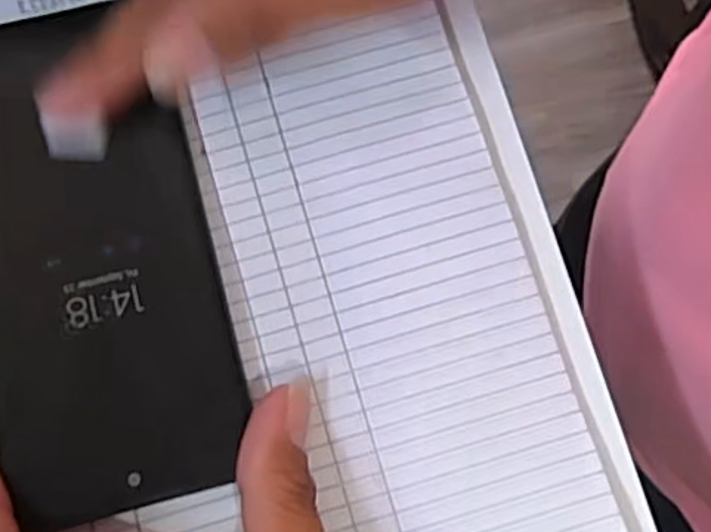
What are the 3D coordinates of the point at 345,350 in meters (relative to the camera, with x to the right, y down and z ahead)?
(-0.003, 0.026, 0.251)

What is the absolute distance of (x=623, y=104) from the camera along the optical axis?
1421 millimetres

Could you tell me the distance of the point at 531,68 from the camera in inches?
55.76

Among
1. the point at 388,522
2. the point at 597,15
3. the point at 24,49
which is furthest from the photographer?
the point at 597,15

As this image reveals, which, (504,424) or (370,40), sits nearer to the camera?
(504,424)

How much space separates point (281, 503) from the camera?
0.709 feet

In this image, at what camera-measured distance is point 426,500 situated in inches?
9.44

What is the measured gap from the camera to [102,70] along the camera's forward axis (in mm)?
247

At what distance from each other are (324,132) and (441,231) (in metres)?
0.05

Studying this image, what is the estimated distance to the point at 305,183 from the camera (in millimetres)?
264

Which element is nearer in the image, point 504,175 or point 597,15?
point 504,175

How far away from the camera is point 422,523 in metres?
0.24

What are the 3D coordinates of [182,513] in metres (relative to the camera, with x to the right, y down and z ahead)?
(-0.051, 0.072, 0.239)

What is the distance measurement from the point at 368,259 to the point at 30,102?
0.11 meters

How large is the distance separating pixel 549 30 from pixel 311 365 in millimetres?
1297

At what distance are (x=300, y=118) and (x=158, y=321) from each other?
0.08 meters

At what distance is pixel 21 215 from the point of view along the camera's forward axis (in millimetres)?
251

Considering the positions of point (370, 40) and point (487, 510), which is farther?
point (370, 40)

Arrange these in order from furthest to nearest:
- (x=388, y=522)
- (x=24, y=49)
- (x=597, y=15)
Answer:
(x=597, y=15), (x=24, y=49), (x=388, y=522)

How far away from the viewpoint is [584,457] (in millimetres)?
243

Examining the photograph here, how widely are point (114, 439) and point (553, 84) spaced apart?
129.7 centimetres

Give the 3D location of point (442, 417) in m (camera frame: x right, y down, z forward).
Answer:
(0.026, 0.045, 0.247)

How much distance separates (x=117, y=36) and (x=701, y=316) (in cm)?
21.6
